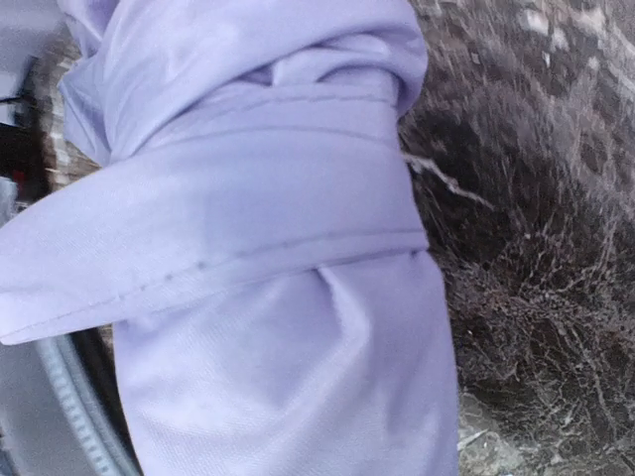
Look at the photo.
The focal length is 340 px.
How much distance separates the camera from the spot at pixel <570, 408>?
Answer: 0.103 m
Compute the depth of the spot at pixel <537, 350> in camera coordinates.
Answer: 0.113 m
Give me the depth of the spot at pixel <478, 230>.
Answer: 0.127 m
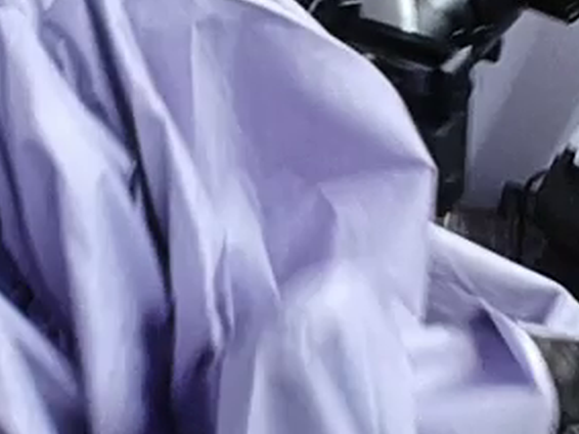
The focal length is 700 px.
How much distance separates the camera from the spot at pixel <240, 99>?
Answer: 0.127 m
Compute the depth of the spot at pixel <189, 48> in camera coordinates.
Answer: 0.125 m
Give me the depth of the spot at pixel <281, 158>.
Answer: 0.130 m
